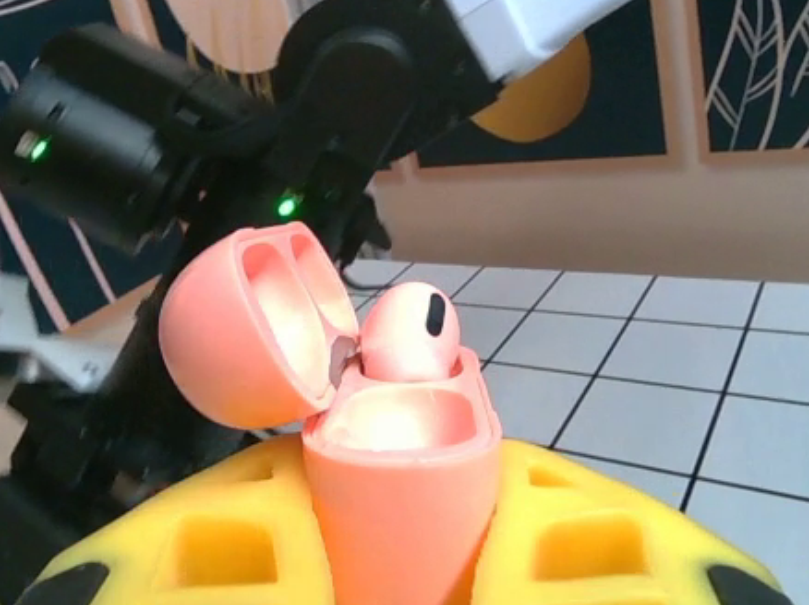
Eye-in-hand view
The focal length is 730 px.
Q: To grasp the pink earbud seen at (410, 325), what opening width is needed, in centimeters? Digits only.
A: 1.3
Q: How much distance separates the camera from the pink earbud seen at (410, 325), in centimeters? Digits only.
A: 9.6
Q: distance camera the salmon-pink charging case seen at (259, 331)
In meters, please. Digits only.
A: 0.073
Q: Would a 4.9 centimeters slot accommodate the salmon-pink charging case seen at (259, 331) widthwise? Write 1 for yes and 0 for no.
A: 1
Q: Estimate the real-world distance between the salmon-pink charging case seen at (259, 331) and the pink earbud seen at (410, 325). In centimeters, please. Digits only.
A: 2.8
